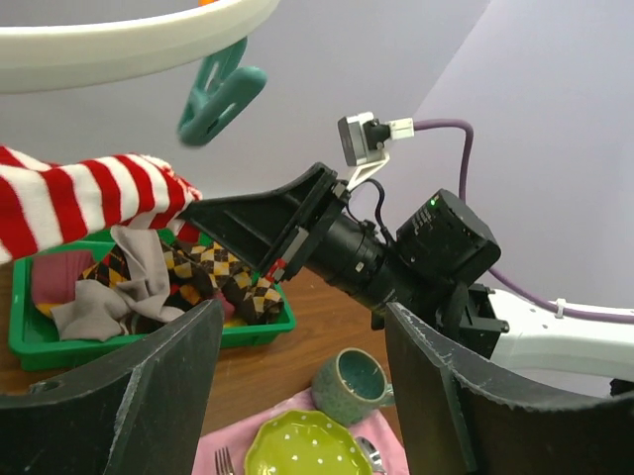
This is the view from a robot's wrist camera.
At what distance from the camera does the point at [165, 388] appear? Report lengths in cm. ~9.2cm
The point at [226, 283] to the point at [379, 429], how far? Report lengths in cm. ~34.2cm
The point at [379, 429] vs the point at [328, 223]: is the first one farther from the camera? Yes
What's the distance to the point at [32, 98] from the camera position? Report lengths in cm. ~55.0cm
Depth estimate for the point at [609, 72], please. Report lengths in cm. ~70.2cm
